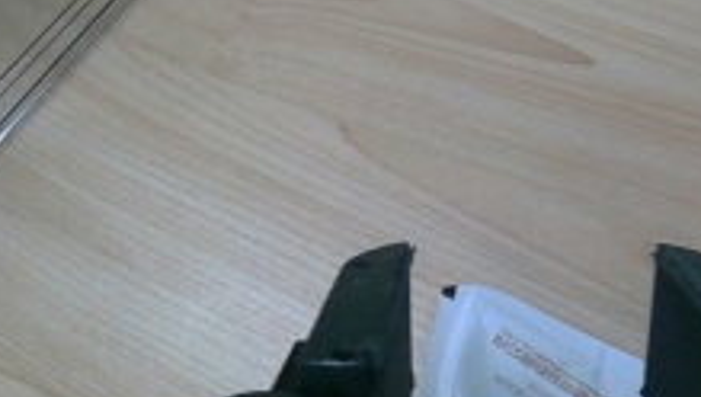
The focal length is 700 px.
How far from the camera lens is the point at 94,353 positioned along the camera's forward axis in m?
0.18

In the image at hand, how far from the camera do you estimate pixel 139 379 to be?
17.5 centimetres

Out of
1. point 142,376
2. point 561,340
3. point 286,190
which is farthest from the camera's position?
point 286,190

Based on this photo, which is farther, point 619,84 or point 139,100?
point 139,100

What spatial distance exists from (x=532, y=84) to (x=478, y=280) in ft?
0.21

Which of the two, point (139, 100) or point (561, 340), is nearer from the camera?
point (561, 340)

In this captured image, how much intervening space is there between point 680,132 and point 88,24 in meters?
0.19

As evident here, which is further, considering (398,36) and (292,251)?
(398,36)

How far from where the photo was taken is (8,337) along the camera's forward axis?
0.19 meters

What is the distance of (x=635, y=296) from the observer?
0.16 m

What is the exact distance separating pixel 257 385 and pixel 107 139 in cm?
9.2

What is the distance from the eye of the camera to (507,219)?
177 millimetres

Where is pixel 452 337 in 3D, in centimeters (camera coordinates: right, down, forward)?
(2.2, 3.0, 14.5)

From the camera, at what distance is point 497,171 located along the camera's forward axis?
18.5cm

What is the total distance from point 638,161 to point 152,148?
13.6cm

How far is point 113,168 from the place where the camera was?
0.691 ft

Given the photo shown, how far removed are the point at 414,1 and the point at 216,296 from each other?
0.11m

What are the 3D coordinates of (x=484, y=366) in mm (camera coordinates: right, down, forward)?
(29, 36, 145)

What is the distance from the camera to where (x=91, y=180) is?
0.689 ft

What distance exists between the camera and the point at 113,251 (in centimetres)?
19.6

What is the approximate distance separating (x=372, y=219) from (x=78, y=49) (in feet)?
0.38

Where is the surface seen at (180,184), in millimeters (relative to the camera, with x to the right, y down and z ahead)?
(-45, -3, 203)

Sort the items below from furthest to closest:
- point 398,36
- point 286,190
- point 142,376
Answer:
1. point 398,36
2. point 286,190
3. point 142,376
